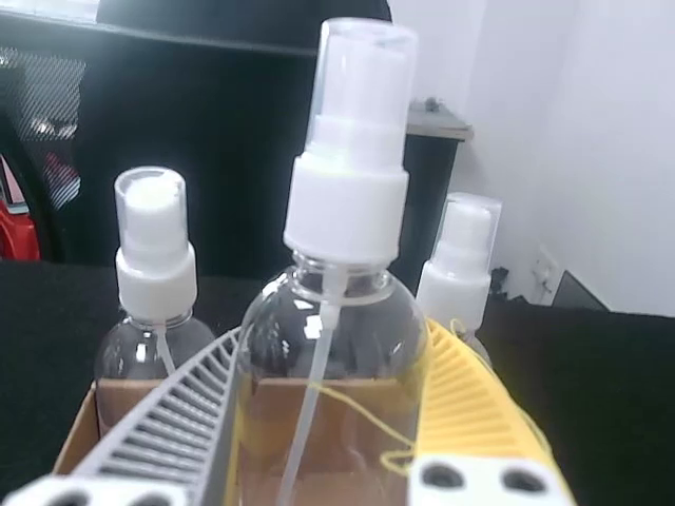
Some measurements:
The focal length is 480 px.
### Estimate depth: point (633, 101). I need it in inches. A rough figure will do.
Approx. 41 inches.

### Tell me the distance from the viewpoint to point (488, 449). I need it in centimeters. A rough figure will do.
Approx. 8 centimeters.

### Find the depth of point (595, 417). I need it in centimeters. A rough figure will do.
Approx. 32 centimeters.

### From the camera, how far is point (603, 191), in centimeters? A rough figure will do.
Approx. 112 centimeters.

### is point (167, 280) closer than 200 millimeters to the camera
Yes.

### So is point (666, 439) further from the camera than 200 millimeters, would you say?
Yes.

